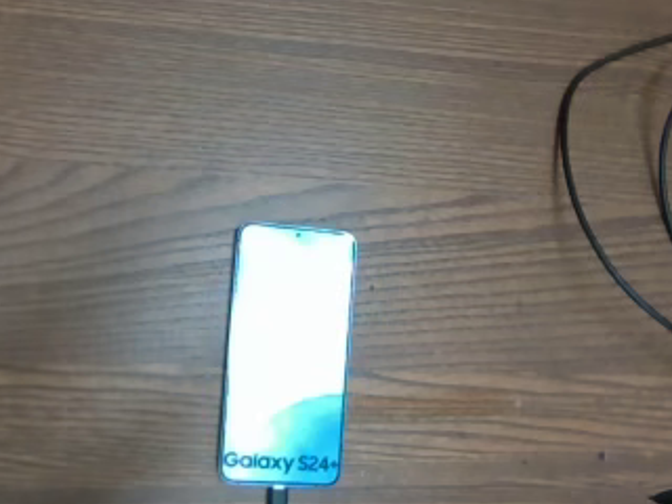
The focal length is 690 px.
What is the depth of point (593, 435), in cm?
46.3
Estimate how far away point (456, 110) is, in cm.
45.9
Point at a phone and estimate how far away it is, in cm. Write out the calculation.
Pixel: (290, 324)
Opposite edges: (278, 484), (296, 228)
Apparent size = √((296 − 278)² + (484 − 228)²) = 257 px
True size ≈ 15.6 cm
Depth = focal length × true size / apparent size = 690 × 15.6 / 257 = 41.9 cm
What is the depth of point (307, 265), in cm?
42.3
